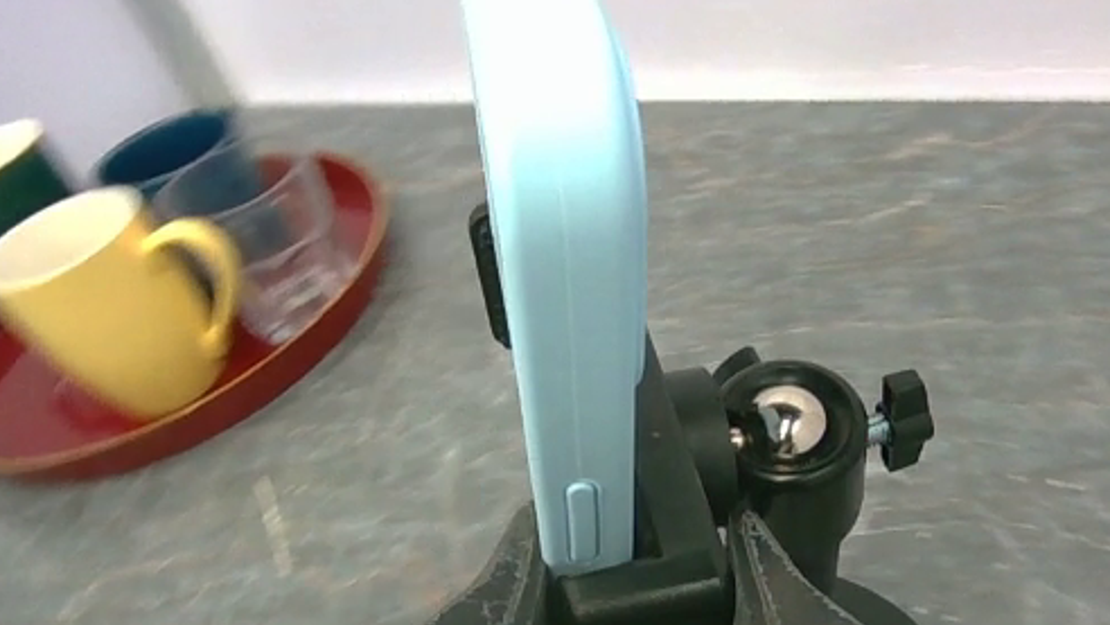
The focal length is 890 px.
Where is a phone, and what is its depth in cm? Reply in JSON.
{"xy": [558, 113], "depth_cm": 7.1}
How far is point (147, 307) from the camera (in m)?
0.44
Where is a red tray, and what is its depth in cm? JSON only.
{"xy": [16, 423], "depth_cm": 51.4}
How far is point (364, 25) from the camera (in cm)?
72.2
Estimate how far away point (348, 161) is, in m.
0.60
